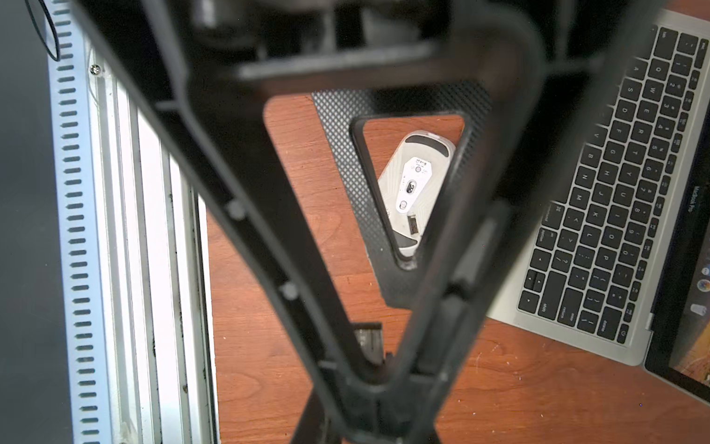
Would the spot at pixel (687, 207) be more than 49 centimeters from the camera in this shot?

No.

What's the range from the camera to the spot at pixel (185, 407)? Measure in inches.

Its depth is about 13.1 inches.

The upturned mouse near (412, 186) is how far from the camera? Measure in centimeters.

Roughly 26.6 centimeters.

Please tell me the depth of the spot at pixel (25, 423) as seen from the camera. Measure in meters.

Roughly 0.345 meters.

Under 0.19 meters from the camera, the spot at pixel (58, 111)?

No.

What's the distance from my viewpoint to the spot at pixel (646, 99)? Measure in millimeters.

Maybe 275 millimeters.

